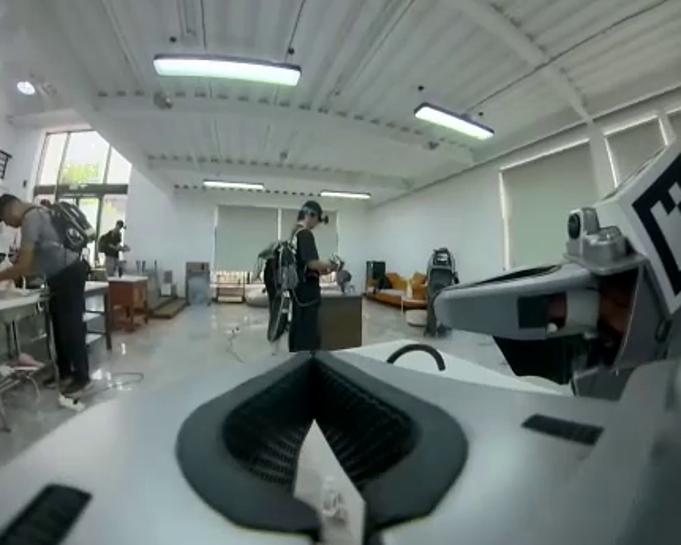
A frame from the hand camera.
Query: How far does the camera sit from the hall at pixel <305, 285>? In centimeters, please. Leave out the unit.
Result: 200.7
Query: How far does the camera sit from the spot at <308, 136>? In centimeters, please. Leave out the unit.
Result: 305.1
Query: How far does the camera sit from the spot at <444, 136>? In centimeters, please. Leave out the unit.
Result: 309.2
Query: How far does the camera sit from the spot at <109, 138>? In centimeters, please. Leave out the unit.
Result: 190.3
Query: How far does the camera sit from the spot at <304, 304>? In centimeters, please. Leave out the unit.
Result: 203.0
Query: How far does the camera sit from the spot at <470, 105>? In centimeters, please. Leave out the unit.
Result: 228.4
